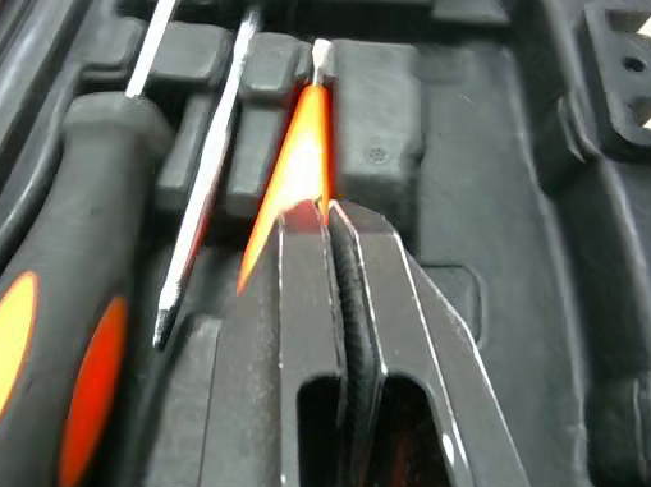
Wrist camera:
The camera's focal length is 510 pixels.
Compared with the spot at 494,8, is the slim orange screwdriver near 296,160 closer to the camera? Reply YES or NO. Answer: YES
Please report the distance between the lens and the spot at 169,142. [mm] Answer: 115 mm
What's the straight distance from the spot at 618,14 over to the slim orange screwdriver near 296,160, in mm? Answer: 97 mm
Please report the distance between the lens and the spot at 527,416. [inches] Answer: 4.1 in
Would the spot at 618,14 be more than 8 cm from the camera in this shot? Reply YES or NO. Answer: YES
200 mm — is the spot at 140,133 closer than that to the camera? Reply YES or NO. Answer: YES
